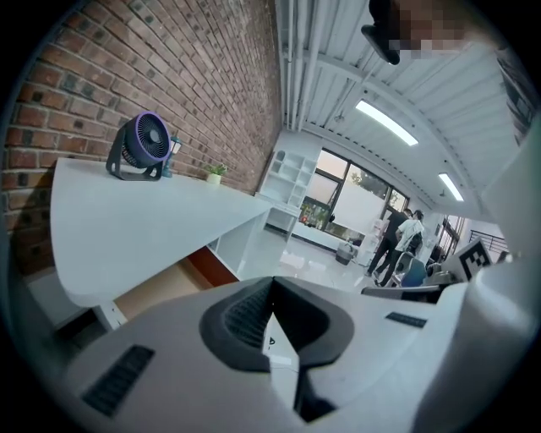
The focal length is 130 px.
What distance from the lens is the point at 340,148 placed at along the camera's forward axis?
112.17 inches

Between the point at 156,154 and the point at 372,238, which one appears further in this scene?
the point at 372,238

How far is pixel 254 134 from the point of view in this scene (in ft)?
5.06

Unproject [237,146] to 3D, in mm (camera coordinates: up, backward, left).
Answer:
(765, -1283, 345)

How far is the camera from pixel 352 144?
2627 millimetres

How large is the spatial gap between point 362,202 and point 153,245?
411.1cm

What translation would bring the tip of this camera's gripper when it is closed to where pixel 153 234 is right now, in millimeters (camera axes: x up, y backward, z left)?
(32, -12, 147)

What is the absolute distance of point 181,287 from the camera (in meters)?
0.28

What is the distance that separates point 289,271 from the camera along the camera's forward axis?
153.2 centimetres

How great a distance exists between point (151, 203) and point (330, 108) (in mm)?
3093

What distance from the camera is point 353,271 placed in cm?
227.6

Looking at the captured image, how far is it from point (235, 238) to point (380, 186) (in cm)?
421.8

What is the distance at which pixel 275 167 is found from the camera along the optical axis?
2734 mm

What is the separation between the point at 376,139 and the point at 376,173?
1117mm

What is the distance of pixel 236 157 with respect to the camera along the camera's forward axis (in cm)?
136.7

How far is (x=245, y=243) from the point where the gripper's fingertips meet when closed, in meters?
0.82

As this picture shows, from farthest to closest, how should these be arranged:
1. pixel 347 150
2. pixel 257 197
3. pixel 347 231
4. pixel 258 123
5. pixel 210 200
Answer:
pixel 347 231 > pixel 347 150 > pixel 257 197 > pixel 258 123 > pixel 210 200

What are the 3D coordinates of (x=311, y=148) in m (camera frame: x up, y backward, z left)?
(1.643, -2.798, -1.012)

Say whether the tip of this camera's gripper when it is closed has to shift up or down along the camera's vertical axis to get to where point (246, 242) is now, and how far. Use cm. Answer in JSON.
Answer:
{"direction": "down", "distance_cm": 13.0}

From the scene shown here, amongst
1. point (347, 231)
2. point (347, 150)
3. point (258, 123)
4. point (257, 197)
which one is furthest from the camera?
point (347, 231)

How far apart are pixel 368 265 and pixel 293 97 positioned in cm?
408.3

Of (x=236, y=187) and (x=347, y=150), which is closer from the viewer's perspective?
(x=236, y=187)

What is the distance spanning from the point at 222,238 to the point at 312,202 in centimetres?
285.1

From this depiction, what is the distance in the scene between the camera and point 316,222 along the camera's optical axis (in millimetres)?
3338

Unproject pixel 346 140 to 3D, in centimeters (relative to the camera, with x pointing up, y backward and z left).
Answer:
(188.1, -263.4, -190.1)

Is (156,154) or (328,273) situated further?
(328,273)

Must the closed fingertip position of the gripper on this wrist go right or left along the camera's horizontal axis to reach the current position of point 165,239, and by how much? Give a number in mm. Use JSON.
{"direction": "left", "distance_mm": 133}
